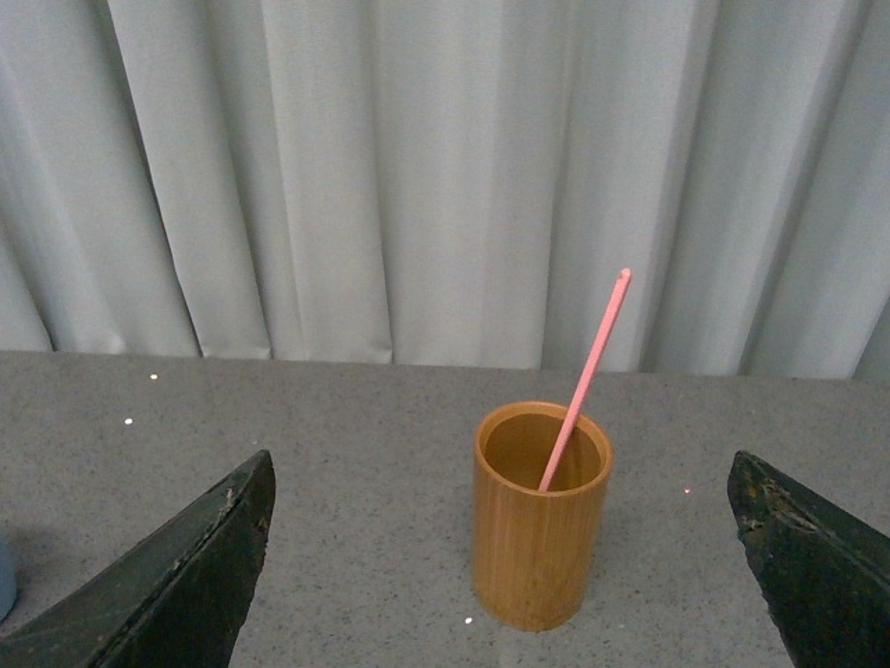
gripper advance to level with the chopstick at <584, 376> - 0.212 metres
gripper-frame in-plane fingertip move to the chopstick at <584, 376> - right: 0.078 metres, down: 0.122 metres
